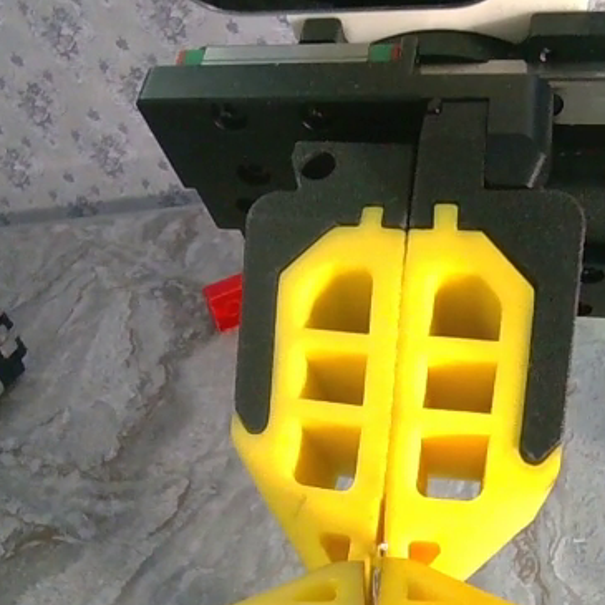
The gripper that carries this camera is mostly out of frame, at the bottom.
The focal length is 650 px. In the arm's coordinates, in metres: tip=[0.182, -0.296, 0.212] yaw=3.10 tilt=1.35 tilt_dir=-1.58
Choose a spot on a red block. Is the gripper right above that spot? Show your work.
Red block: at (224, 295)
Spot straight below the gripper: below the picture
Error right in the picture ≈ -0.129 m
Error up in the picture ≈ 0.351 m
Picture right, in the arm's axes = (cos(yaw), sin(yaw)) = (cos(3.10), sin(3.10)) = (-0.999, 0.042)
Picture up, in the arm's axes = (-sin(yaw), cos(yaw)) = (-0.042, -0.999)
Move = error right · picture right + error up · picture up = -0.129 · (-0.999, 0.042) + 0.351 · (-0.042, -0.999) = (0.114, -0.356) m
Target = tip + move = (0.182, -0.296) + (0.114, -0.356) = (0.296, -0.652) m
Distance to move = √(0.114² + (-0.356)²) = 0.374 m
Lined up (within 0.02 m)? 0.374 ≥ 0.02, so no
